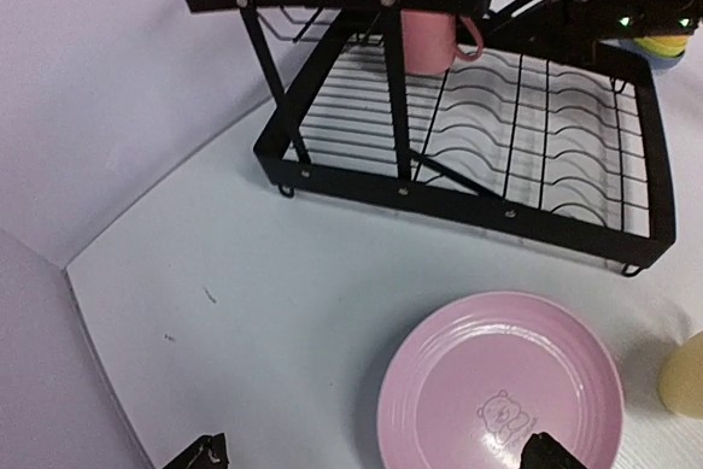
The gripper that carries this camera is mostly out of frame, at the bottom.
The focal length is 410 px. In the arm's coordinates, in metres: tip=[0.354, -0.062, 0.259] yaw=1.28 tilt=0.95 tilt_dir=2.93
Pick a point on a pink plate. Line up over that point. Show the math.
Pink plate: at (502, 367)
Spot straight below the gripper: (406, 459)
Offset right in the image ≈ 0.080 m
Offset up in the image ≈ 0.071 m
Image right, in the arm's axes = (cos(yaw), sin(yaw)) = (cos(1.28), sin(1.28)) = (0.287, 0.958)
Image up, in the arm's axes = (-sin(yaw), cos(yaw)) = (-0.958, 0.287)
Move = offset right * image right + offset up * image up = 0.080 * (0.287, 0.958) + 0.071 * (-0.958, 0.287) = (-0.045, 0.097) m
Target = tip + move = (0.354, -0.062) + (-0.045, 0.097) = (0.309, 0.035) m
Distance to move = sqrt((-0.045)^2 + 0.097^2) = 0.107 m
Lined up before moving (within 0.02 m)? 0.107 >= 0.02, so no
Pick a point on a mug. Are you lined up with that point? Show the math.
Mug: at (692, 381)
Spot straight below the gripper: (406, 459)
Offset right in the image ≈ 0.231 m
Offset up in the image ≈ 0.028 m
Image right, in the arm's axes = (cos(yaw), sin(yaw)) = (cos(1.28), sin(1.28)) = (0.287, 0.958)
Image up, in the arm's axes = (-sin(yaw), cos(yaw)) = (-0.958, 0.287)
Move = offset right * image right + offset up * image up = 0.231 * (0.287, 0.958) + 0.028 * (-0.958, 0.287) = (0.039, 0.229) m
Target = tip + move = (0.354, -0.062) + (0.039, 0.229) = (0.393, 0.167) m
Distance to move = sqrt(0.039^2 + 0.229^2) = 0.232 m
Lined up (within 0.02 m)? 0.232 >= 0.02, so no
